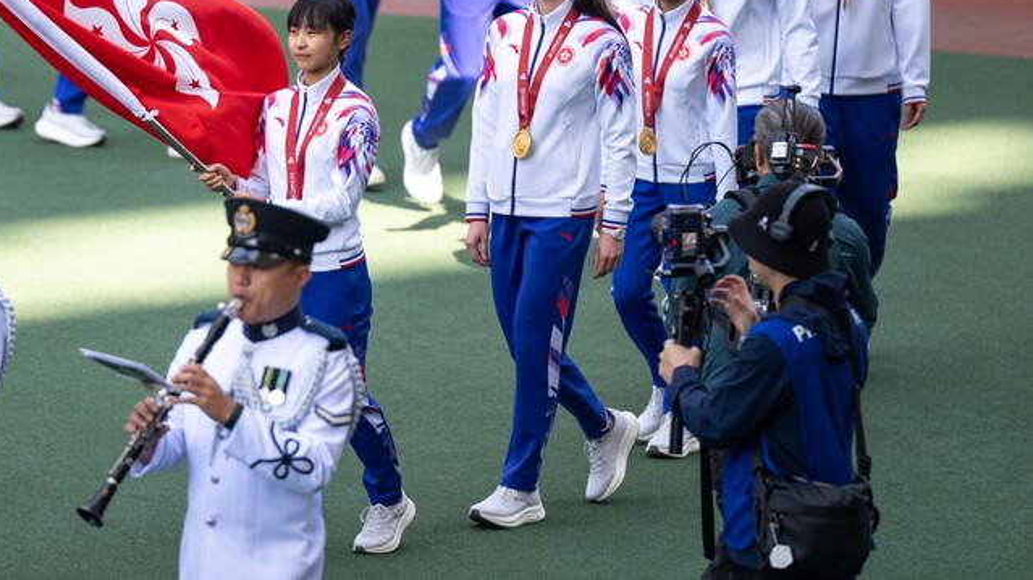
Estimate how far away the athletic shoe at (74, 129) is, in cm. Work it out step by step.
Edges: (37, 119), (104, 141)
Physical size across the line of sight: about 25.3 cm
Apparent size = sqrt((104 - 37)^2 + (141 - 119)^2) = 71 px
Focal length: about 7880 px
Depth = focal length * physical size / apparent size = 7880 * 25.3 / 71 = 2807.9 cm
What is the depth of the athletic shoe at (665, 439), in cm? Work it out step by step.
Edges: (646, 444), (699, 444)
Physical size across the line of sight: about 15.9 cm
Apparent size = 699 - 646 = 53 px
Depth = focal length * physical size / apparent size = 7880 * 15.9 / 53 = 2364.0 cm
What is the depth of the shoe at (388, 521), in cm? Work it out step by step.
Edges: (360, 518), (414, 518)
Physical size across the line of sight: about 15.6 cm
Apparent size = 414 - 360 = 54 px
Depth = focal length * physical size / apparent size = 7880 * 15.6 / 54 = 2276.4 cm
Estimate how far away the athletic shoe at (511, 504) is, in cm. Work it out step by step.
Edges: (471, 505), (545, 516)
Physical size across the line of sight: about 21.3 cm
Apparent size = sqrt((545 - 471)^2 + (516 - 505)^2) = 75 px
Depth = focal length * physical size / apparent size = 7880 * 21.3 / 75 = 2237.9 cm
